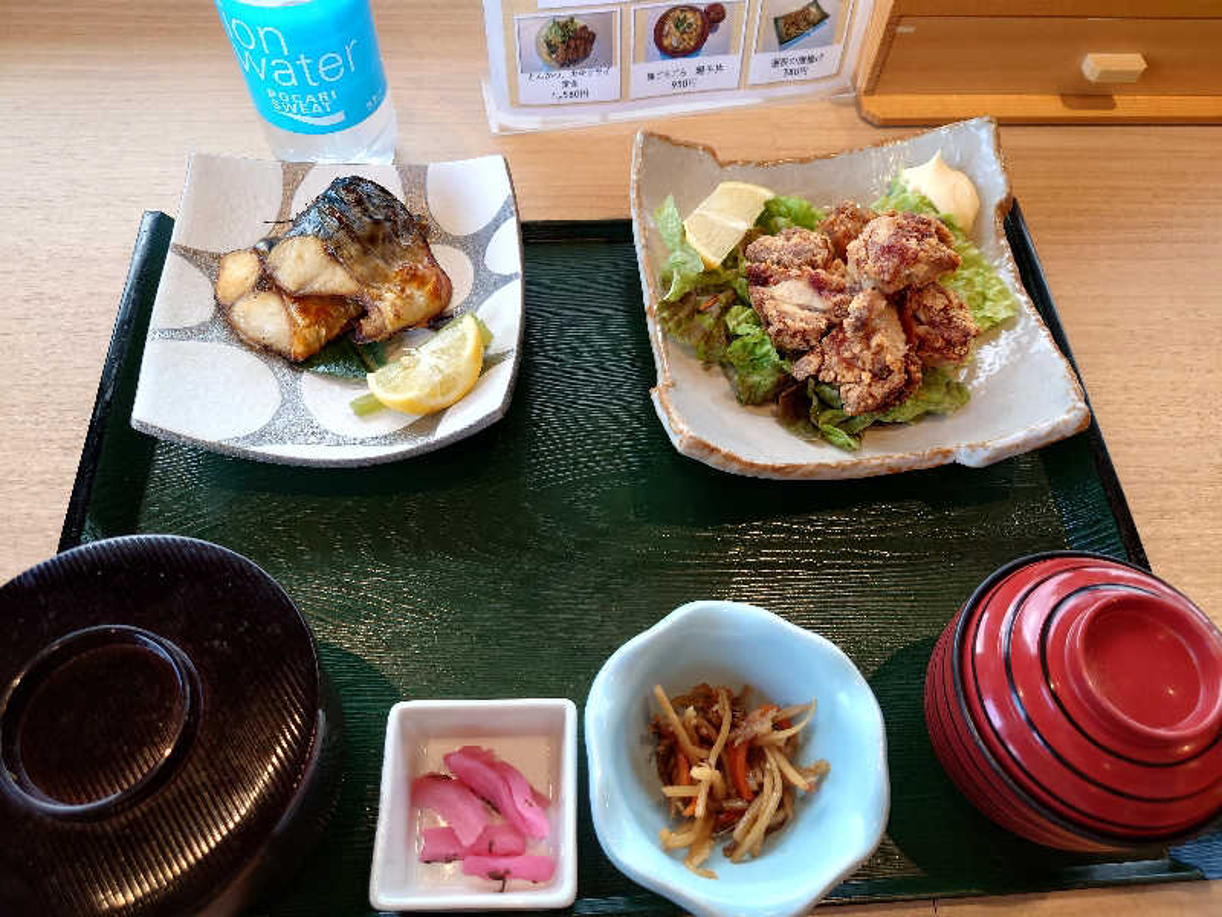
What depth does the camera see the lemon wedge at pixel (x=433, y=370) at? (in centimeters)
Roughly 52.7cm.
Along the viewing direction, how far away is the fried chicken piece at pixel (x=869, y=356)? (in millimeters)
Roughly 529mm.
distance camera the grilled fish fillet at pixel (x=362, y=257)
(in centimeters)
Roughly 55.4cm.
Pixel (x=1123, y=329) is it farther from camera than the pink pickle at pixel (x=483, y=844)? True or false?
True.
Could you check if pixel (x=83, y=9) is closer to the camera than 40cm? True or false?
False.
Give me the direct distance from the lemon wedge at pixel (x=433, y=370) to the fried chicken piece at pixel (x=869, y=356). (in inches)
Roughly 7.7in.
